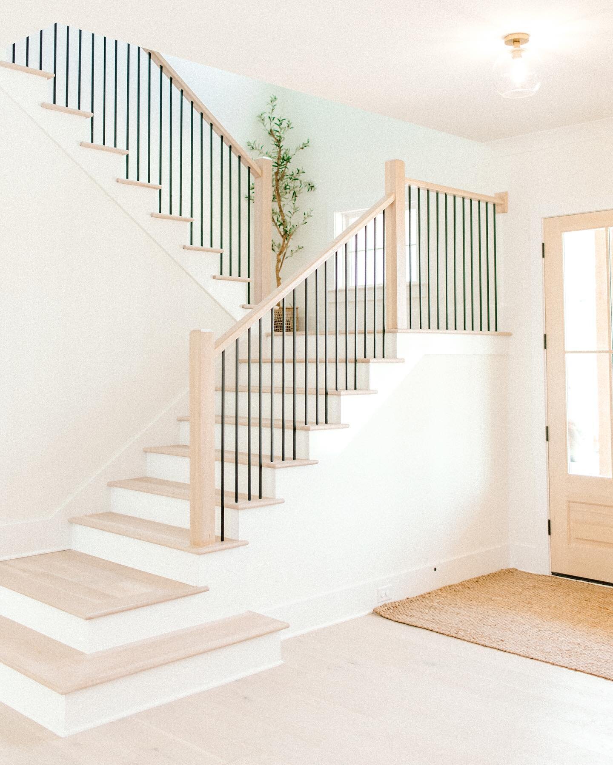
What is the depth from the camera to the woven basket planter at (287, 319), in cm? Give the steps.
Opposite edges: (285, 306), (285, 332)
Real span across the line of sight ~ 21.9 cm
Apparent span = 332 - 306 = 26 px
Focal length ~ 780 px
Depth = focal length * real span / apparent span = 780 * 21.9 / 26 = 657.0 cm
